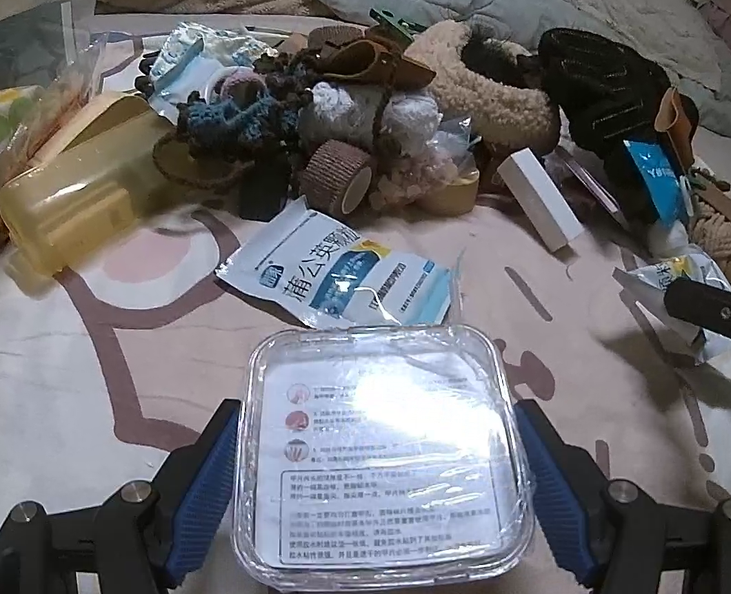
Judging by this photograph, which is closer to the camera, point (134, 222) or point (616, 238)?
point (134, 222)

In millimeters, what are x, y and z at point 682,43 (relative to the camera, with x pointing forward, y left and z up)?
(670, -762, 615)

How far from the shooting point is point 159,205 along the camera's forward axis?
21.6cm

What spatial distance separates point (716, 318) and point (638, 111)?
199 millimetres

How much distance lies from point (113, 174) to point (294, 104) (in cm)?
10.5

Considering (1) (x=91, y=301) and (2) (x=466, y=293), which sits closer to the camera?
(1) (x=91, y=301)

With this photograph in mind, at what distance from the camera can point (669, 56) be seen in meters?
0.686

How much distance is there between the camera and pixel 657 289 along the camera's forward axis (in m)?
0.170

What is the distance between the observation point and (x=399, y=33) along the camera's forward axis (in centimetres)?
29.7

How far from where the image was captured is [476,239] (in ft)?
0.785

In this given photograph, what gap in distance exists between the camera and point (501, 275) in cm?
22.0

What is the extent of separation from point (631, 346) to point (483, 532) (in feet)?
0.536

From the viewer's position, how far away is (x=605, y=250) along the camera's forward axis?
0.832 ft

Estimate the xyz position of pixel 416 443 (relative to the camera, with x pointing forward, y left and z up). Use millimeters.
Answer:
(103, -13, -37)

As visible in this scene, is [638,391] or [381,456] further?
[638,391]

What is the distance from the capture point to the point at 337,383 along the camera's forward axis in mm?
115

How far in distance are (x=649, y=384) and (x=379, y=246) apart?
0.520 ft

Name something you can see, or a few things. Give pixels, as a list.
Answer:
- clear box (380, 444)
